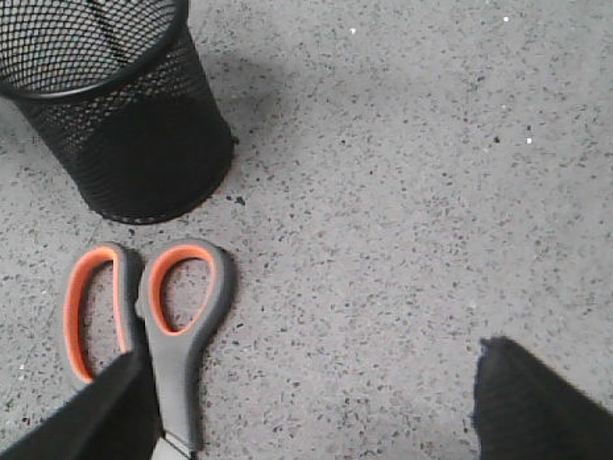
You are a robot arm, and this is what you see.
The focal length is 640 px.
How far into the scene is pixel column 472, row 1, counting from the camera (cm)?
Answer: 36.8 cm
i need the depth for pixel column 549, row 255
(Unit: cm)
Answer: 27.9 cm
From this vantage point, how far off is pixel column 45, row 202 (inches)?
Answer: 13.2 in
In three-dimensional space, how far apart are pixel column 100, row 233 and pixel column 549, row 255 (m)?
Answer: 0.210 m
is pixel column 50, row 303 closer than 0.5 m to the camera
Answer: yes
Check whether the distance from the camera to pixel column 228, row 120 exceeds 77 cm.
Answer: no
